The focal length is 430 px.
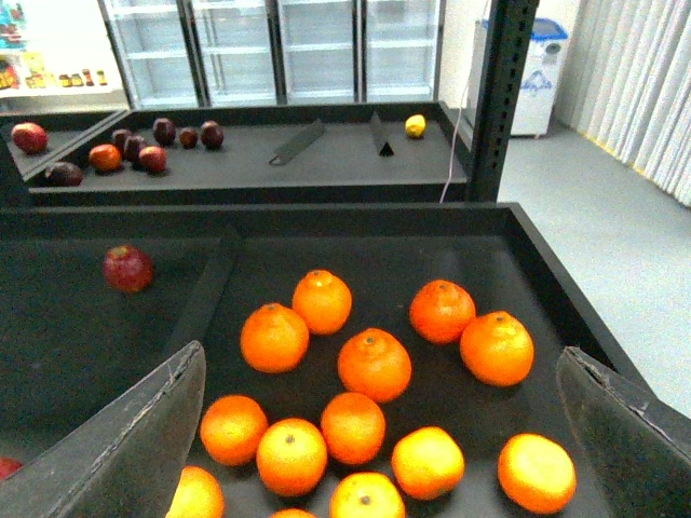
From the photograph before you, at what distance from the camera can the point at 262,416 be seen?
0.51m

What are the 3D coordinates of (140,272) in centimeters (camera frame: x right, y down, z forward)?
(-37.4, 1.5, 78.1)

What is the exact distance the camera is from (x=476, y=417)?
21.35 inches

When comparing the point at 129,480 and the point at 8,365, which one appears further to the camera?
the point at 8,365

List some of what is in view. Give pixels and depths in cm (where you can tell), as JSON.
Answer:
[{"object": "black post", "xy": [497, 97], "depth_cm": 81.6}, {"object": "small yellow lemon", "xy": [416, 126]}]

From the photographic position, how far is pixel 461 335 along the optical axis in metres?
0.62

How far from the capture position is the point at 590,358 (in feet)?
0.30

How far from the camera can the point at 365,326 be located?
0.70m

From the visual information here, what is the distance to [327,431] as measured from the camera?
479 mm

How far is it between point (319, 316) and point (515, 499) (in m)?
0.34

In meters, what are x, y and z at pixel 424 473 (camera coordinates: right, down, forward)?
(0.080, 0.211, 0.432)

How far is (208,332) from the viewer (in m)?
0.70

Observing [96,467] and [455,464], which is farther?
[455,464]

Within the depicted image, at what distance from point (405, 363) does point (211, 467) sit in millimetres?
261

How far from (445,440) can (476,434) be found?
3.24 inches

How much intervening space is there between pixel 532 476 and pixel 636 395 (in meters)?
0.41

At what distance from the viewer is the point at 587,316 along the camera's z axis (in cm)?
61.8

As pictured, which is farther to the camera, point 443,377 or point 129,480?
point 443,377
